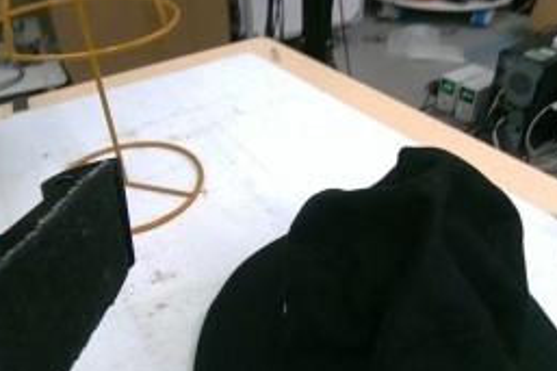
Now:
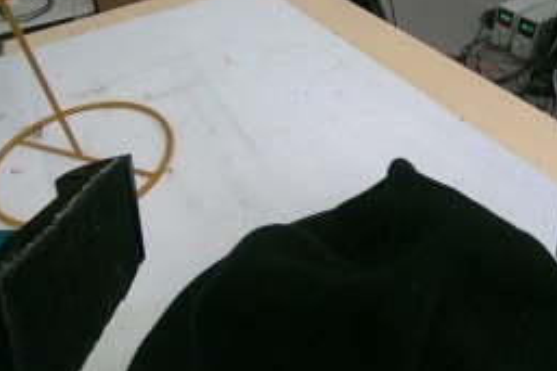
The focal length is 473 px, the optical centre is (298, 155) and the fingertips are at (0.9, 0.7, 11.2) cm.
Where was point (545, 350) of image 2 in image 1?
[506, 246]
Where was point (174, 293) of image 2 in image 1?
[231, 269]
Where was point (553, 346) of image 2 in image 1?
[510, 245]
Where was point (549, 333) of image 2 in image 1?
[507, 239]
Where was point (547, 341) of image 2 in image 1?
[506, 242]
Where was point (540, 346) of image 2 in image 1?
[503, 244]
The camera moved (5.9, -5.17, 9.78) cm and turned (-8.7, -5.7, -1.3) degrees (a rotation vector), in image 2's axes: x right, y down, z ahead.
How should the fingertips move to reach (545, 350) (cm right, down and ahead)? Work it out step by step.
In image 1: (506, 246)
Lens distortion: small
With the camera's turn undone = (506, 246) rotated by (8.7, 5.7, 1.3) degrees = (559, 181)
Parallax in y = 181 - 350 = -169 px
Pixels from centre = 181 - 155 = 26 px
Depth = (focal length · move down - pixels from centre · move ahead) / parallax = (473 · (-5.17) - 26 · 9.78) / (-169) = (-2445.41 - 254.28) / (-169) = -2699.69 / (-169) = 16.0 cm
Right of the camera = (x - centre x) · depth / focal length = (545 - 298) · 16.0 / 473 = 8.4 cm
Down from the camera = (y - centre y) · depth / focal length = (350 - 155) · 16.0 / 473 = 6.6 cm
From the fingertips = (right, down, depth) - fingertips = (8.4, 6.6, 16.0) - (0.9, 0.7, 11.2) = (7.5, 5.9, 4.8) cm
Between the fingers? no
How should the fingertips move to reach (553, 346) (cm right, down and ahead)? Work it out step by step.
In image 1: (510, 245)
Lens distortion: small
With the camera's turn undone = (510, 245) rotated by (8.7, 5.7, 1.3) degrees = (563, 180)
Parallax in y = 180 - 346 = -166 px
Pixels from centre = 180 - 155 = 25 px
Depth = (focal length · move down - pixels from centre · move ahead) / parallax = (473 · (-5.17) - 25 · 9.78) / (-166) = (-2445.41 - 244.5) / (-166) = -2689.91 / (-166) = 16.2 cm
Right of the camera = (x - centre x) · depth / focal length = (553 - 298) · 16.2 / 473 = 8.7 cm
Down from the camera = (y - centre y) · depth / focal length = (346 - 155) · 16.2 / 473 = 6.5 cm
From the fingertips = (right, down, depth) - fingertips = (8.7, 6.5, 16.2) - (0.9, 0.7, 11.2) = (7.8, 5.8, 5.0) cm
Between the fingers? no
